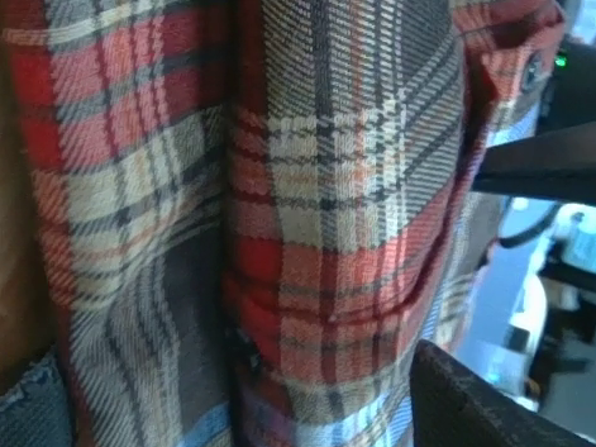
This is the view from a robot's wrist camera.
Prompt: need distance the surface at (420, 93) to the surface at (457, 53)
Measure in centimeters. Leave out the unit.
Response: 3.1

Prompt: Quick one: how much further out is the surface at (457, 53) than the surface at (179, 70), in centimeters? Leave out the unit.
Response: 4.2

Prompt: How far away does the surface at (79, 28) sit from the point where this was shot, in centimeters? Leave out the unit.
Response: 10.5

Prompt: From the camera's point of view, is the surface at (420, 93) more than 7cm away?
Response: yes

Prompt: Checking: how far is the surface at (75, 404) from the surface at (217, 408), in centimeters? Leave out the unit.
Response: 3.6

Prompt: Less than 23cm from the camera: is that where the surface at (217, 408) is?
Response: yes

